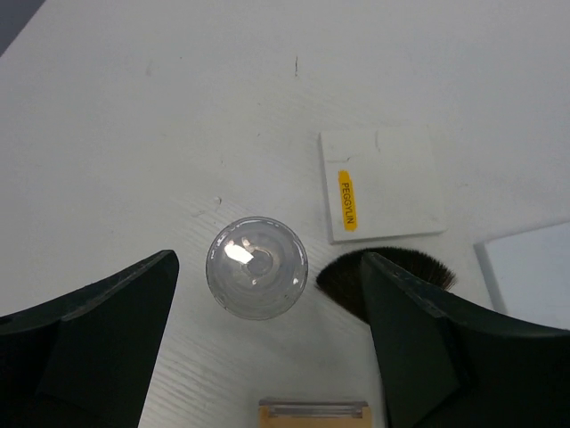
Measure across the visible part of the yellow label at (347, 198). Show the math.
Actual size: about 4.0 cm
Edges: (344, 170), (351, 230)
Size in pixels = sqrt((351 - 344)^2 + (230 - 170)^2) = 60 px
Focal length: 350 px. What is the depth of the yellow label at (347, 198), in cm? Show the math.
Distance from the camera = focal length * actual size / size in pixels = 350 * 4.0 / 60 = 23.3 cm
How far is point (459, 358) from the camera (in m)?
0.068
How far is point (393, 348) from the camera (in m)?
0.108
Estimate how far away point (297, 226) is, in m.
0.232
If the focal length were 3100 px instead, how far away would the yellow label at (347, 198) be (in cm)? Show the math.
Distance from the camera = focal length * actual size / size in pixels = 3100 * 4.0 / 60 = 206.7 cm
